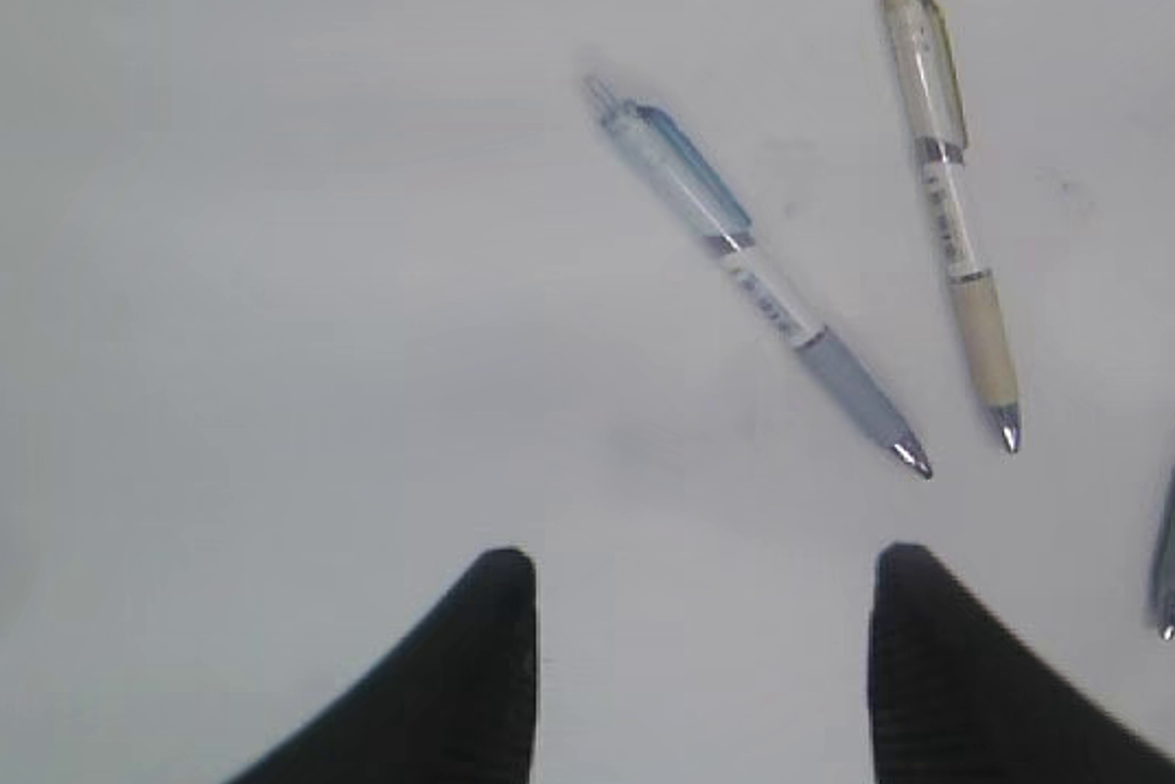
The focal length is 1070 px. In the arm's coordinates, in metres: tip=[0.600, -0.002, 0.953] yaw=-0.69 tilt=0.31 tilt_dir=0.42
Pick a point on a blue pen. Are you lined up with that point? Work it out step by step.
Blue pen: pixel (758, 283)
Where the gripper would land: (608, 393)
Error right in the picture ≈ 0.042 m
Error up in the picture ≈ 0.031 m
Picture right, in the arm's axes = (cos(yaw), sin(yaw)) = (cos(-0.69), sin(-0.69)) = (0.771, -0.637)
Picture up, in the arm's axes = (-sin(yaw), cos(yaw)) = (0.637, 0.771)
Move = error right * picture right + error up * picture up = 0.042 * (0.771, -0.637) + 0.031 * (0.637, 0.771) = (0.052, -0.003) m
Target = tip + move = (0.600, -0.002) + (0.052, -0.003) = (0.652, -0.005) m
Length of the move = sqrt(0.052^2 + (-0.003)^2) = 0.052 m
Lined up (within 0.02 m)? 0.052 >= 0.02, so no
